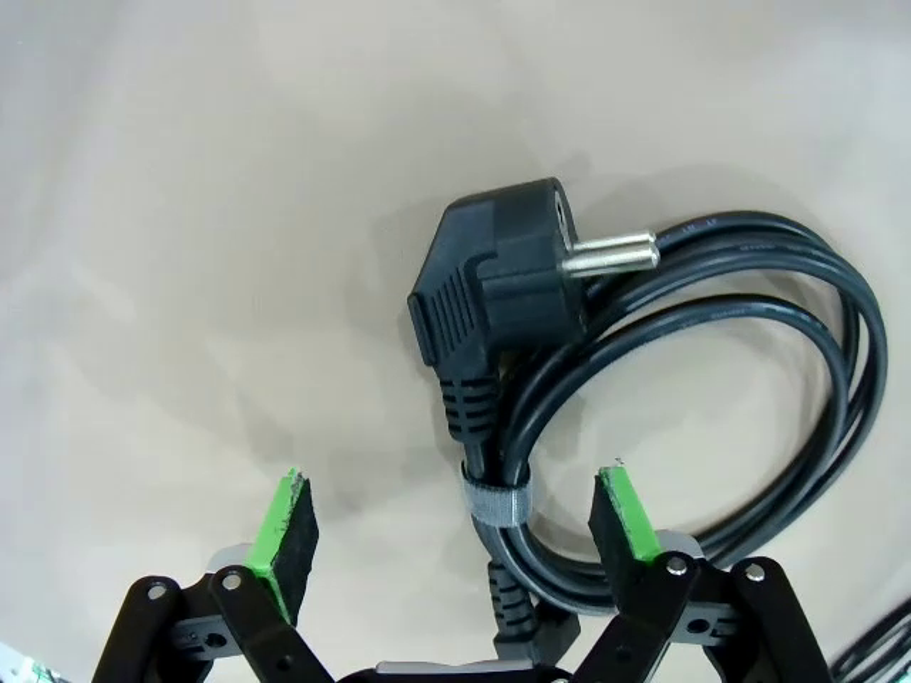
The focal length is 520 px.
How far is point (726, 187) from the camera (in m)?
0.124
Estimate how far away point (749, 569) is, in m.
0.093
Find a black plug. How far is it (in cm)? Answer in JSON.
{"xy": [498, 288], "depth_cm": 10.4}
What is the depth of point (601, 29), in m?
0.106
